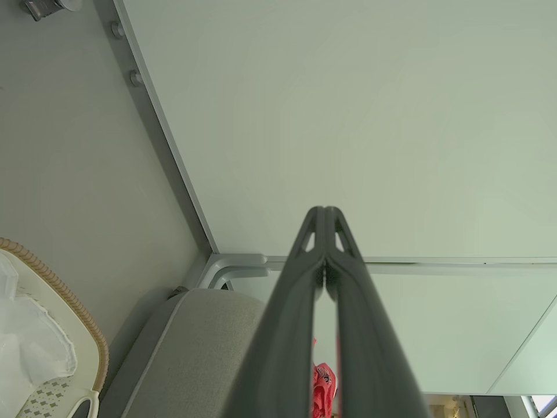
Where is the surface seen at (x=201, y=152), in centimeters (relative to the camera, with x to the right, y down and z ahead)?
(-20.6, -15.4, 80.1)

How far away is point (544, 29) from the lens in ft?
1.440

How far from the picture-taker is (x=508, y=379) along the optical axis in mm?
1072

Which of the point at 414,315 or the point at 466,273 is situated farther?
the point at 414,315

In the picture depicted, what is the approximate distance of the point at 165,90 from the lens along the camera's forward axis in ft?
2.355

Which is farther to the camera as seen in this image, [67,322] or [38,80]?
[38,80]

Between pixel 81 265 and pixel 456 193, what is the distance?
88.3 cm

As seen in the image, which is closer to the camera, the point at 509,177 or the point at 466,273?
the point at 509,177

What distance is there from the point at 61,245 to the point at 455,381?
154.7 cm

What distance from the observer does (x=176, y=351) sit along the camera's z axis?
2.138ft

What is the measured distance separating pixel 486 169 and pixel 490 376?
3.495 feet

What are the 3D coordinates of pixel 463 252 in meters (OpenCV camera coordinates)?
(0.553, 0.128, 0.764)

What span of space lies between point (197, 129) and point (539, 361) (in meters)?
1.540

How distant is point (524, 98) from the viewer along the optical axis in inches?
20.05

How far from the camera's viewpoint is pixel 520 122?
53.6 centimetres

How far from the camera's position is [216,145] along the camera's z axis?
778 mm

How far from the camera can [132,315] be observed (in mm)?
742

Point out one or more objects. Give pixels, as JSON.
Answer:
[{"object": "clothing", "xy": [323, 391]}]
